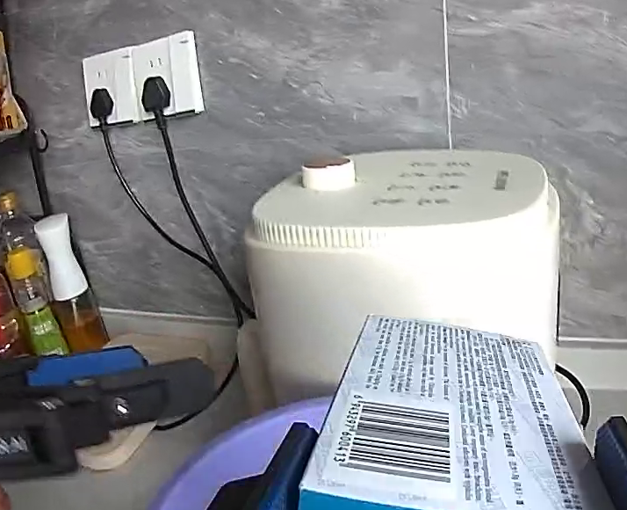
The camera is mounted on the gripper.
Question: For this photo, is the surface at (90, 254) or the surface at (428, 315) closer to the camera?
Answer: The surface at (428, 315).

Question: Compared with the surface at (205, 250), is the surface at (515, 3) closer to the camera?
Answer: Yes.

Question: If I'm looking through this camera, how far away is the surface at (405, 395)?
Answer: 0.126 m.

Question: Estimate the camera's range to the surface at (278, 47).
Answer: 0.504 m.

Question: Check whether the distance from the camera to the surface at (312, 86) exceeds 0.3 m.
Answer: Yes.

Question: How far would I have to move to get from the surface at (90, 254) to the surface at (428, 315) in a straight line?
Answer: 0.578 m.

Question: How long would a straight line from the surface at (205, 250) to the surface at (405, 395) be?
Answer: 0.530 m.

